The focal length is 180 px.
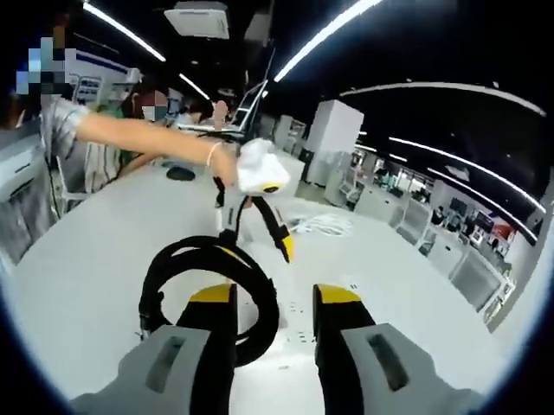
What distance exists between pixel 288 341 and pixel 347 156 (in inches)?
160.06

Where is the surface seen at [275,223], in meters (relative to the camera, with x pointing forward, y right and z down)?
(0.312, 0.000, 0.027)

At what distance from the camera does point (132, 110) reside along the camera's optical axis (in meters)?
0.55

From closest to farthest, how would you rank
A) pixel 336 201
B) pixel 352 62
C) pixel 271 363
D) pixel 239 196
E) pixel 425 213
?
pixel 271 363, pixel 239 196, pixel 425 213, pixel 352 62, pixel 336 201

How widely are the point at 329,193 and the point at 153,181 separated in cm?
370.9

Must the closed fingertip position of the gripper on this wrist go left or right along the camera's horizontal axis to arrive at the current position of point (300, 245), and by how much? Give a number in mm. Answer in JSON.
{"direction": "right", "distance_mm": 45}

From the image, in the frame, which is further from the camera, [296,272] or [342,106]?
[342,106]

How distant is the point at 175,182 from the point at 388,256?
710 millimetres

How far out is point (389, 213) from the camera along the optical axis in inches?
84.49

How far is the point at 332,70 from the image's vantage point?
2.88 meters

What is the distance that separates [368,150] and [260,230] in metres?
5.63

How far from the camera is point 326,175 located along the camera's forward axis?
4.53 metres

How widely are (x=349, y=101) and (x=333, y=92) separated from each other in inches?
21.11

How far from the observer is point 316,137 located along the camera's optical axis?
4.55m

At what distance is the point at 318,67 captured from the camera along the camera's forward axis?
2.99m

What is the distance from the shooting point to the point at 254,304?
0.20 meters

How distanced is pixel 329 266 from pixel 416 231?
192.9 cm

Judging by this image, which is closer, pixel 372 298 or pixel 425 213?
pixel 372 298

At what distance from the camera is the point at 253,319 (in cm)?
18.3

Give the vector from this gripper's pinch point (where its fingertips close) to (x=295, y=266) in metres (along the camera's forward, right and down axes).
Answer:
(0.203, 0.026, 0.056)

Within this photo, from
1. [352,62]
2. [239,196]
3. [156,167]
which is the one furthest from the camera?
[352,62]

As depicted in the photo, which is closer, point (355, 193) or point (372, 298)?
point (372, 298)

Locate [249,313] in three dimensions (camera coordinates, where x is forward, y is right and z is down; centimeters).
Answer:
(19.1, -3.1, 12.7)

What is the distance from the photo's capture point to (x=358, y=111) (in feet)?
13.34

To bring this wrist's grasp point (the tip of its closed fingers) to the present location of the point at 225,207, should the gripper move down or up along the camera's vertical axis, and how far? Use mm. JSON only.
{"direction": "up", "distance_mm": 56}

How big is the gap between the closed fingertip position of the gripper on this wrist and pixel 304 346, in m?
0.12

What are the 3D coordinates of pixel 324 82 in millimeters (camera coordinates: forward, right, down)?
(3601, 1182, -3056)
